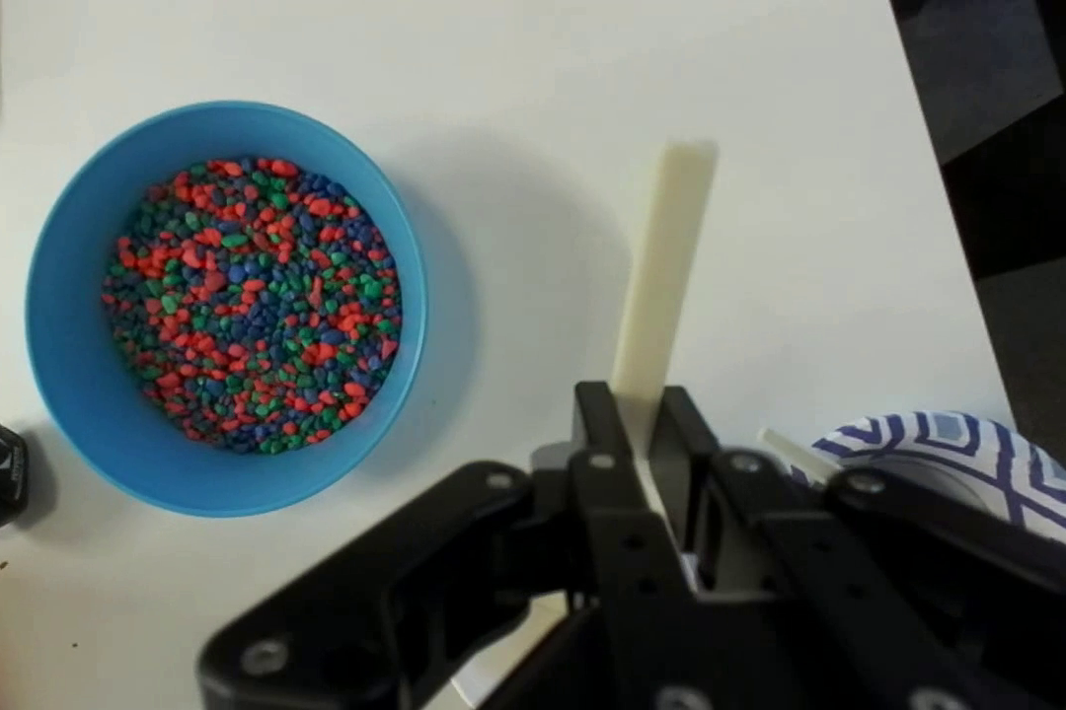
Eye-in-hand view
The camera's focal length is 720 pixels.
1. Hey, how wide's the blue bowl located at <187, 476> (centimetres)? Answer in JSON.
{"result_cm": 17.8}
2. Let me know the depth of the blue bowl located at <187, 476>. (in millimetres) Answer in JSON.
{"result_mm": 333}
